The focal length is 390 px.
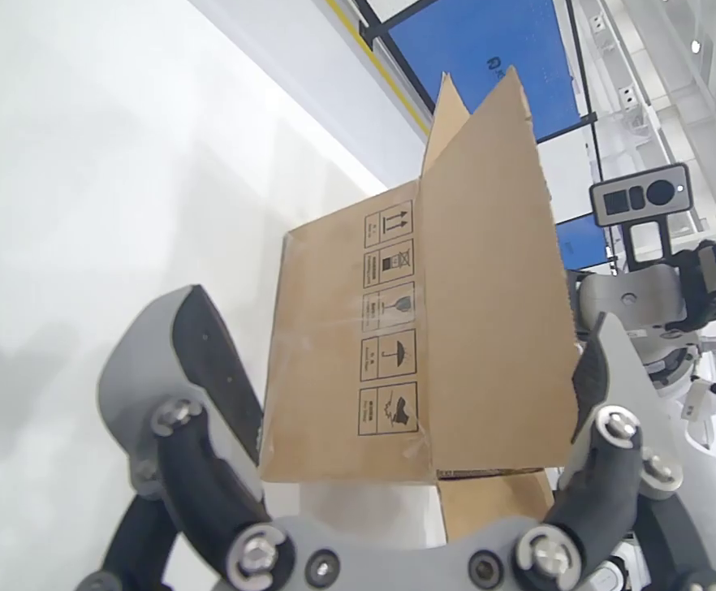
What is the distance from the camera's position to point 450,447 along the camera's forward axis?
0.236 meters

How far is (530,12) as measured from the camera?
2088 millimetres

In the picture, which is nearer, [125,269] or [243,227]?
[125,269]

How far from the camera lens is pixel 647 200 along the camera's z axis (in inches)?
9.97

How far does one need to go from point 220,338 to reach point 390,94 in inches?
104.73

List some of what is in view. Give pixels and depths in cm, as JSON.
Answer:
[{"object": "box", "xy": [338, 340], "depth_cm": 33.5}]

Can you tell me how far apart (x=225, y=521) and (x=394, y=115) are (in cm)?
262.8

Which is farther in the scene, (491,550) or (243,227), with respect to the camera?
(243,227)

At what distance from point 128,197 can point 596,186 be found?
1.138 feet

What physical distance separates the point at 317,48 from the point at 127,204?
1.861 meters

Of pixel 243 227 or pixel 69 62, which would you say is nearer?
pixel 69 62

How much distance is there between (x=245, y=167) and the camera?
404 mm

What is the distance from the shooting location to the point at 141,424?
0.270ft

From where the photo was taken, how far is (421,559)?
6.0 centimetres

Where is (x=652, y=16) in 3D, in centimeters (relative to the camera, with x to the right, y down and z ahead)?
(439.9, -425.2, 510.3)

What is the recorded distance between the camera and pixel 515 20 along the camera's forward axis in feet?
7.041

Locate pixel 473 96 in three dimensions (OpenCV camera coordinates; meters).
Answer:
(0.815, -1.420, 2.660)

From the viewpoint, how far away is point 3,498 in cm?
20.4
